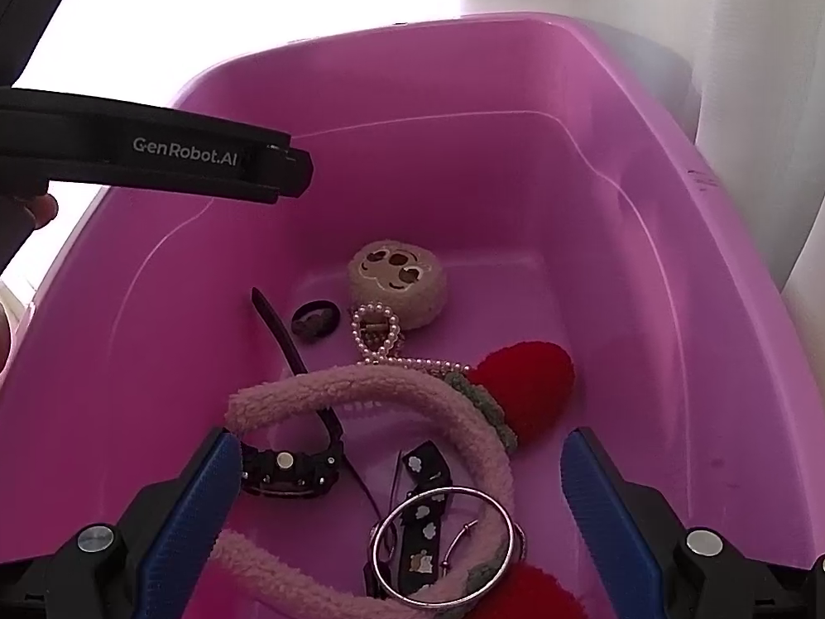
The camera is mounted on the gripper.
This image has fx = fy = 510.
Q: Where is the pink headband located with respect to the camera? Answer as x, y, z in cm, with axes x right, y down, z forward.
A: -5.5, 12.9, 21.3
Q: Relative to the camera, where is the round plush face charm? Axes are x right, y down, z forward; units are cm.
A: -0.3, -2.7, 34.3
